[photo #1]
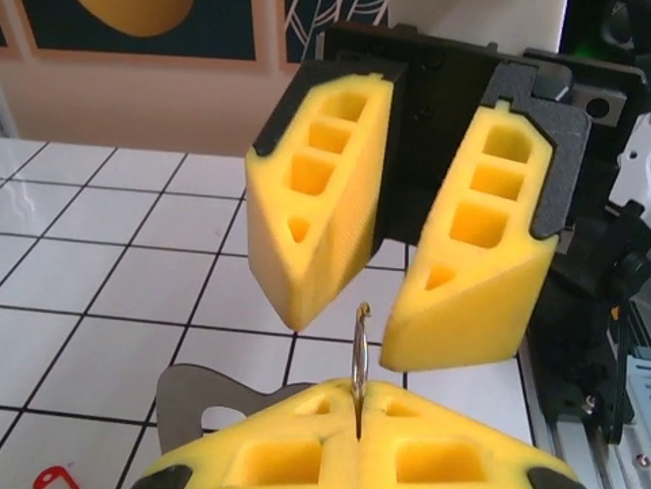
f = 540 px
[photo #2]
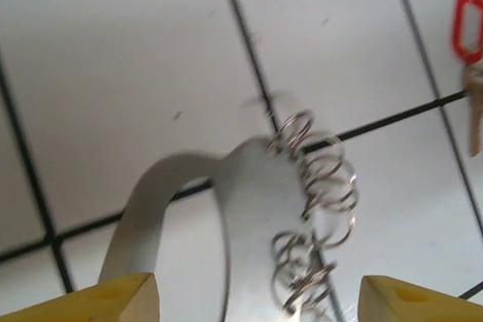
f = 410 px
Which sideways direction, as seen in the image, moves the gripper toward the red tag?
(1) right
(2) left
1
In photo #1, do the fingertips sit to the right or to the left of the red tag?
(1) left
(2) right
2
